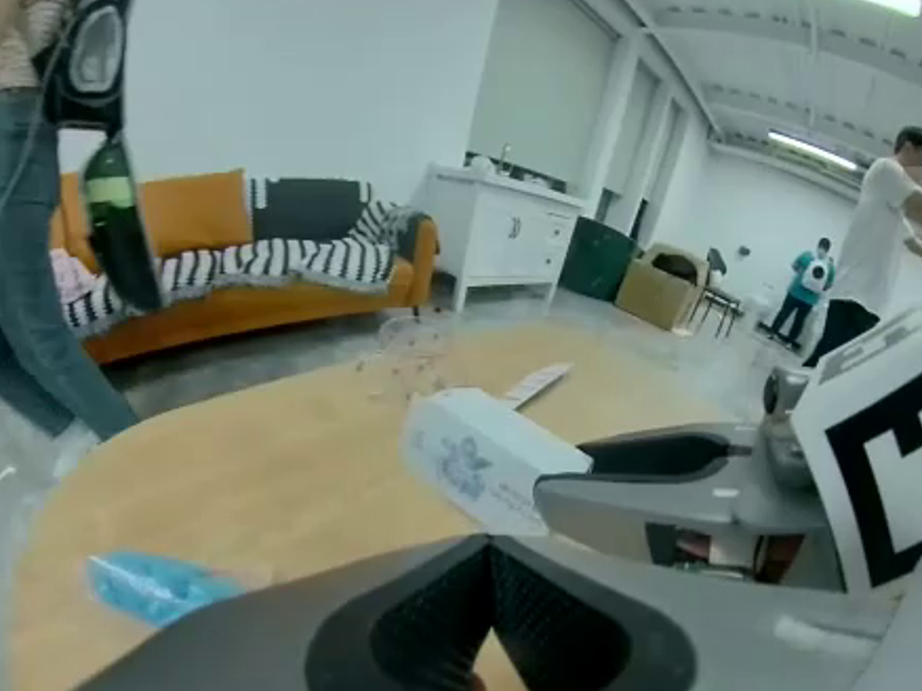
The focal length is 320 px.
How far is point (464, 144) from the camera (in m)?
1.782
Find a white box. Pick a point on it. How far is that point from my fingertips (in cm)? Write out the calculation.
Where the fingertips would meet: pixel (511, 525), depth ≈ 11.0 cm
White box: pixel (485, 456), depth ≈ 18.0 cm
Forward = object depth − fingertip depth = 18.0 − 11.0 = 7.0 cm
Right of the fingertips ≈ -1.0 cm
Down from the fingertips ≈ -0.9 cm
Straight-line distance = √(forward² + right² + down²) = √(7.0² + (-1.0)² + (-0.9)²) = 7.1 cm
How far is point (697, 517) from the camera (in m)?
0.096
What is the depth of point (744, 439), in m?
0.129
